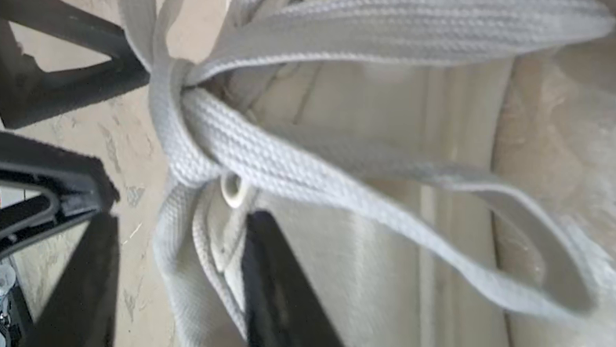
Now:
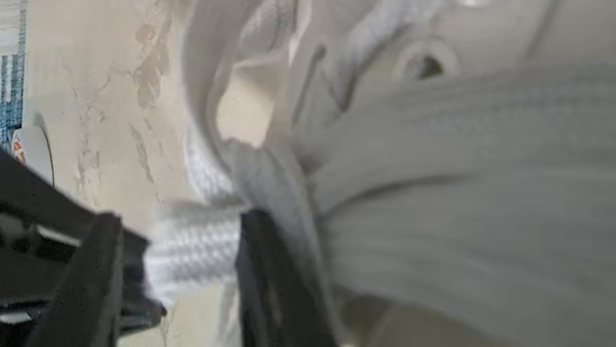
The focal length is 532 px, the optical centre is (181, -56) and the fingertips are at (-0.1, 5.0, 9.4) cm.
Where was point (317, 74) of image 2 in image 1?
[229, 16]
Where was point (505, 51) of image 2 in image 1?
out of view
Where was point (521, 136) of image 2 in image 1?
[331, 36]
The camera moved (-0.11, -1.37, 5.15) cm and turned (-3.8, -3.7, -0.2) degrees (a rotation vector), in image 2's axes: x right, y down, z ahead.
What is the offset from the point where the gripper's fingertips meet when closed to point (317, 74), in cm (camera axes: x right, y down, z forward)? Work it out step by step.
Match in image 1: (229, 16)
Lens distortion: small
With the camera's turn undone = (229, 16) rotated by (3.8, 3.7, 0.2) degrees = (263, -19)
Disparity in y = -19 − 74 = -93 px
Pixels from centre = -19 − (-56) = 37 px
Depth = (focal length × move down − pixels from centre × move ahead) ÷ disparity = (532 × (-1.37) − 37 × 5.15) ÷ (-93) = (-728.84 − 190.55) ÷ (-93) = -919.39 ÷ (-93) = 9.9 cm
Right of the camera = (x − centre x) × depth ÷ focal length = (317 − 181) × 9.9 ÷ 532 = 2.5 cm
Down from the camera = (y − centre y) × depth ÷ focal length = (74 − (-56)) × 9.9 ÷ 532 = 2.4 cm
From the fingertips = (right, down, depth) − fingertips = (2.5, 2.4, 9.9) − (-0.1, 5.0, 9.4) = (2.6, -2.6, 0.5) cm
If I closed now, would that point be between the fingertips? no
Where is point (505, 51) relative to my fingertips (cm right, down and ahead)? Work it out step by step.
Match in image 1: out of view, so can't triangulate
Depth by eye ≈ 8.3 cm
Right of the camera = (x − centre x) × depth ÷ focal length = (505 − 181) × 8.3 ÷ 532 = 5.1 cm
Down from the camera = (y − centre y) × depth ÷ focal length = (51 − (-56)) × 8.3 ÷ 532 = 1.7 cm
From the fingertips = (right, down, depth) − fingertips = (5.1, 1.7, 8.3) − (-0.1, 5.0, 9.4) = (5.2, -3.3, -1.1) cm
If I closed now, would that point be between the fingertips? no
